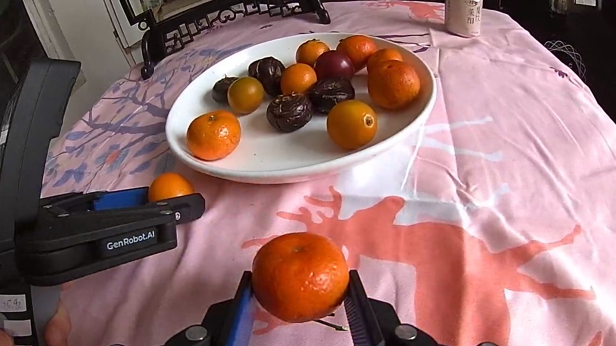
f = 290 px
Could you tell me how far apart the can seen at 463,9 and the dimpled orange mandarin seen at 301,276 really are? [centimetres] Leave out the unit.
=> 46.5
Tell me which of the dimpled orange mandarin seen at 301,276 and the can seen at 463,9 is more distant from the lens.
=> can
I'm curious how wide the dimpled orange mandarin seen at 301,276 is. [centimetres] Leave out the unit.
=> 3.9
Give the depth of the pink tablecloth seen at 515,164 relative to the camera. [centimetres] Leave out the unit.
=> 17.7
